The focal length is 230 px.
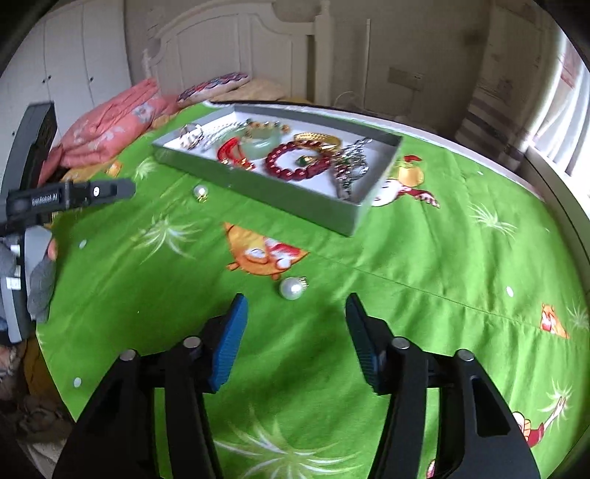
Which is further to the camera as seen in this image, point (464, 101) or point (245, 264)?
point (464, 101)

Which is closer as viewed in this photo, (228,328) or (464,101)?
(228,328)

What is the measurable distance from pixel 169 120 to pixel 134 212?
0.339 meters

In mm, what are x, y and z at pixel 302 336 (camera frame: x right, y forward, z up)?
(3, 120, -52)

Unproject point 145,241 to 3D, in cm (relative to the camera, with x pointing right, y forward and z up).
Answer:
(-13.4, 16.8, 0.2)

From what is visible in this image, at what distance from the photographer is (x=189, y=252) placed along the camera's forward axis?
16.2 cm

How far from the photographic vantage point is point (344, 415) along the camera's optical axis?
0.089 metres

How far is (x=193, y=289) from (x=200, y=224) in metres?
0.062

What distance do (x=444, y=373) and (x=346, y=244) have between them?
116mm

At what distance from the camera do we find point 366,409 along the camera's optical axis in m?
0.090

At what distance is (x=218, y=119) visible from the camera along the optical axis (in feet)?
1.073

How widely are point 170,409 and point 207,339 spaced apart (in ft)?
0.121

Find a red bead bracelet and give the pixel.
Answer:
(295,162)

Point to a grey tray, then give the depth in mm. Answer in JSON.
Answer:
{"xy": [295, 206], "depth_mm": 177}

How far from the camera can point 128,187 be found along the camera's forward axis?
0.152 m

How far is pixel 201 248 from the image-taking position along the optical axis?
6.45 inches

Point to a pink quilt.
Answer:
(111, 122)

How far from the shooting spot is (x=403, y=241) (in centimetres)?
16.5

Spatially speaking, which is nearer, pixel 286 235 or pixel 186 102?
pixel 286 235

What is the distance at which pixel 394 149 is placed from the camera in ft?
0.801
